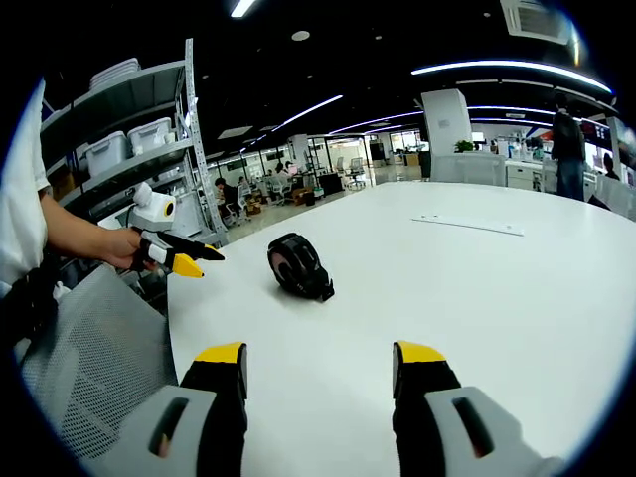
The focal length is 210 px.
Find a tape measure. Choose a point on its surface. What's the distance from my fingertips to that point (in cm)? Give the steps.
Where the fingertips would meet: at (327, 341), depth ≈ 12.5 cm
Tape measure: at (297, 264), depth ≈ 27.5 cm
Forward = object depth - fingertip depth = 27.5 - 12.5 = 15.0 cm
Right of the fingertips ≈ -3.6 cm
Down from the fingertips ≈ -3.6 cm
Distance = sqrt(forward^2 + right^2 + down^2) = sqrt(15.0^2 + (-3.6)^2 + (-3.6)^2) = 15.8 cm
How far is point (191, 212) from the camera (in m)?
1.087
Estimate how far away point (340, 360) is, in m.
0.186
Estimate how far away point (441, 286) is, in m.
0.247
